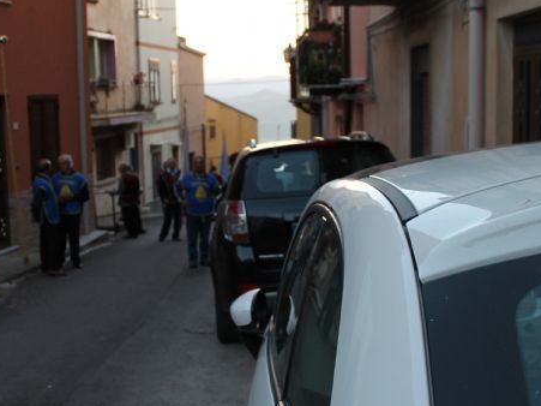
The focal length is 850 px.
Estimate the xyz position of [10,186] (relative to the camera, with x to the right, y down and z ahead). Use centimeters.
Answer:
(-420, -26, 1339)

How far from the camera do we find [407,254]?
1486 millimetres

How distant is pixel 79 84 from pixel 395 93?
6.18 meters

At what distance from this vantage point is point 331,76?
779 inches

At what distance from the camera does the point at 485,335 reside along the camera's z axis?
1373mm

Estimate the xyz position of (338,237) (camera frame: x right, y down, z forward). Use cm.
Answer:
(16, 8, 201)

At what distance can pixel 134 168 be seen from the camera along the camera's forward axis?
3050 centimetres

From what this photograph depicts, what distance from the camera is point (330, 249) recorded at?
7.03 feet

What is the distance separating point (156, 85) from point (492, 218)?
31.2 metres

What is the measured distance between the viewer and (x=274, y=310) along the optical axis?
320 cm

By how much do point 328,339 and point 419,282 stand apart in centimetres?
52

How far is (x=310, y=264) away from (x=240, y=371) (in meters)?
4.37

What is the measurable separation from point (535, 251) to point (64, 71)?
1549 centimetres

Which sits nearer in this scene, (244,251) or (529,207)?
(529,207)

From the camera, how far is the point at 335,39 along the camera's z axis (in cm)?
2065

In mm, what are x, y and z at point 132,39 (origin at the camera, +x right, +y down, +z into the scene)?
(-4723, -5612, 28708)

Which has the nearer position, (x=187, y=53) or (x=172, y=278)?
(x=172, y=278)

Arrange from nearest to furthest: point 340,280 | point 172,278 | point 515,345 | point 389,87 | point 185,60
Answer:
1. point 515,345
2. point 340,280
3. point 172,278
4. point 389,87
5. point 185,60

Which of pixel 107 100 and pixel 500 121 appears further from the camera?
pixel 107 100

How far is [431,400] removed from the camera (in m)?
1.31

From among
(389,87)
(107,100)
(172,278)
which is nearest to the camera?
(172,278)

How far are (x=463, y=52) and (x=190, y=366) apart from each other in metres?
6.05

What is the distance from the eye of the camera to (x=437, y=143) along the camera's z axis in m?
12.5
